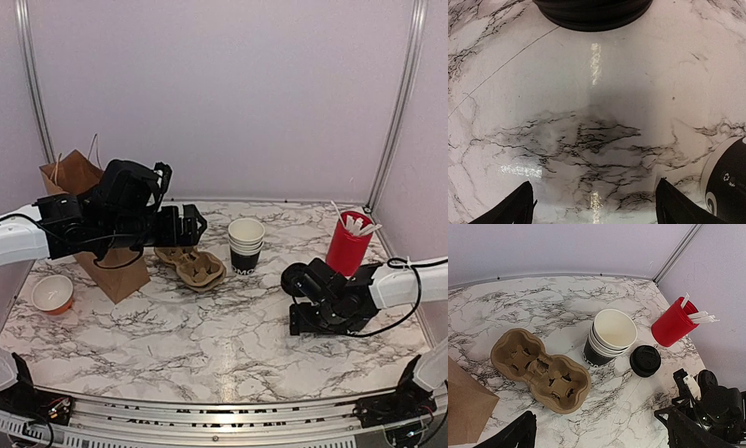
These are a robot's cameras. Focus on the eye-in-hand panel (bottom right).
Q: For alignment with the cardboard cup carrier near (541,371), is a left correction of the hand required?
A: yep
Q: How far does the arm still need to advance before the fingertips are even with the cardboard cup carrier near (541,371)? [metres]
A: Looks like 0.178 meters.
